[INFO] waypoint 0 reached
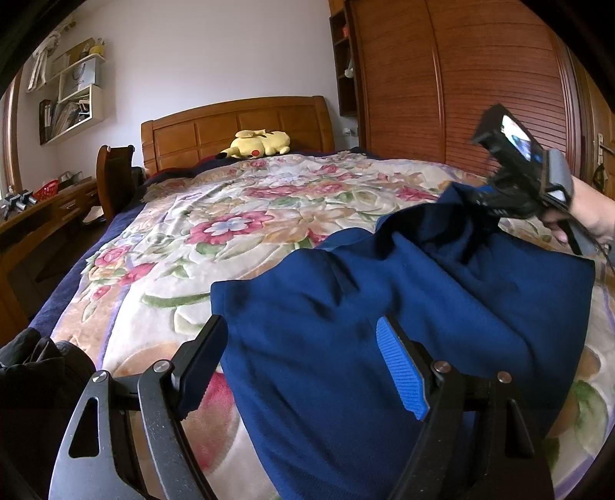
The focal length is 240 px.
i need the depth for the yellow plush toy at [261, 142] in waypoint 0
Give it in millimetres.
approximately 1379 millimeters
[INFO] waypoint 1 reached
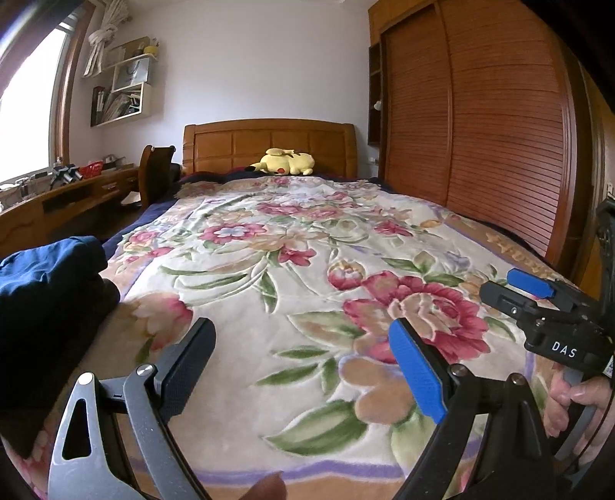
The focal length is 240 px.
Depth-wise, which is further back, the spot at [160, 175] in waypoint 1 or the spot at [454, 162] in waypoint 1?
the spot at [160, 175] in waypoint 1
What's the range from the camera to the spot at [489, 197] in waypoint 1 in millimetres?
approximately 812 millimeters
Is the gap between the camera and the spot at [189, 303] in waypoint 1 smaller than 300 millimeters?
no
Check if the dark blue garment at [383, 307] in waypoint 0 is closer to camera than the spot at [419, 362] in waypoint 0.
no
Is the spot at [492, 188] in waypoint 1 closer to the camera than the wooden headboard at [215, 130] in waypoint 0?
yes
